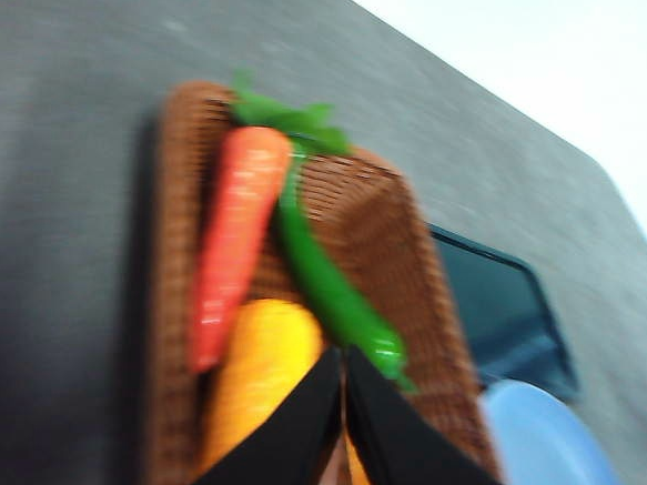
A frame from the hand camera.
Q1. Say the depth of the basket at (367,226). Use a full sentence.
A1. The basket at (367,226) sits 38.6 cm from the camera.

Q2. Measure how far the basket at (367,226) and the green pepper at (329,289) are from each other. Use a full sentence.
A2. The green pepper at (329,289) lies at a distance from the basket at (367,226) of about 8.9 cm.

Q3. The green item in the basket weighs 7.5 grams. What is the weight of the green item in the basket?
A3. The green item in the basket weighs 7.5 grams.

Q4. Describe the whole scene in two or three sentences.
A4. A brown basket holding an orange-red carrot-like item with green leaves, a long green item and a yellow-orange item sits on a grey surface. A dark tray and a pale blue round item are to the right of the basket. The dark tips of a gripper reach in from the bottom of the view.

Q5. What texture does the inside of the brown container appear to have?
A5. It appears to have a woven texture.

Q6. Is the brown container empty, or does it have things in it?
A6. It has several vegetable-like items in it.

